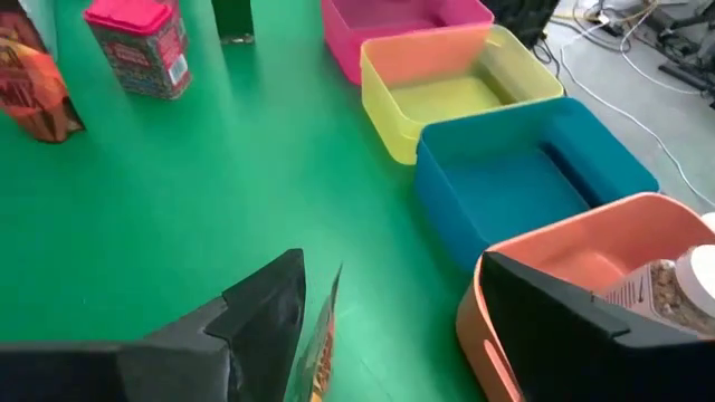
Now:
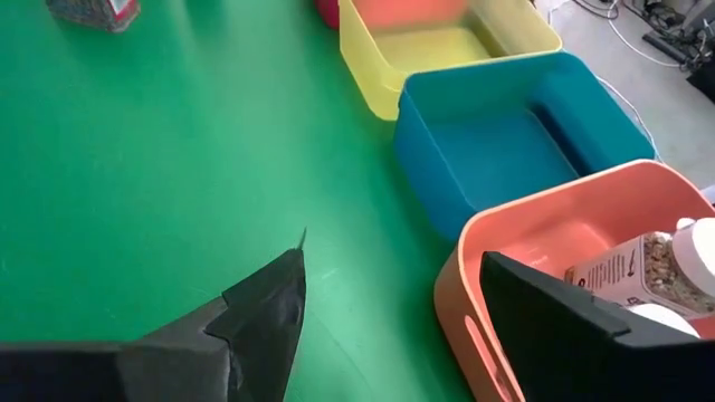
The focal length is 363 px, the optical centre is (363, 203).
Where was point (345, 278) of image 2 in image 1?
[374, 309]
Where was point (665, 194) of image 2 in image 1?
[671, 224]
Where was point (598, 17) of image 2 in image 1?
[610, 51]
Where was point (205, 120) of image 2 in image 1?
[246, 170]
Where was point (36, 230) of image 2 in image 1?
[109, 270]
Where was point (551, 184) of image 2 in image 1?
[563, 217]
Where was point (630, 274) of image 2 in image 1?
[640, 300]
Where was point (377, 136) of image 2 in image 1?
[397, 179]
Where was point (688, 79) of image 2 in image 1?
[711, 106]
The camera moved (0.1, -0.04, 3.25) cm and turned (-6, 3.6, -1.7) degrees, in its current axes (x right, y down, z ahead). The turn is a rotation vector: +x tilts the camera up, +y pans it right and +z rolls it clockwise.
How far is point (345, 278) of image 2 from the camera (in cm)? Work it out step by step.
Same point in image 1: (374, 309)
Lens distortion: small
Without the rotation = (374, 309) rotated by (6, -3.6, 1.7) degrees = (349, 269)
Parallax in y = 269 - 278 = -9 px, too small to triangulate
Estimated depth ≈ 26.0 cm
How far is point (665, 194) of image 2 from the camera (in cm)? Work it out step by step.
Same point in image 1: (671, 224)
Lens distortion: small
Without the rotation = (671, 224) rotated by (6, -3.6, 1.7) degrees = (633, 194)
Parallax in x = 633 - 665 = -32 px
Pixels from centre = 633 - 363 = 270 px
Depth = (focal length * move right - pixels from centre * move ahead) / parallax = (363 * 0.1 - 270 * 3.25) / (-32) = (36.3 - 877.5) / (-32) = -841.2 / (-32) = 26.3 cm
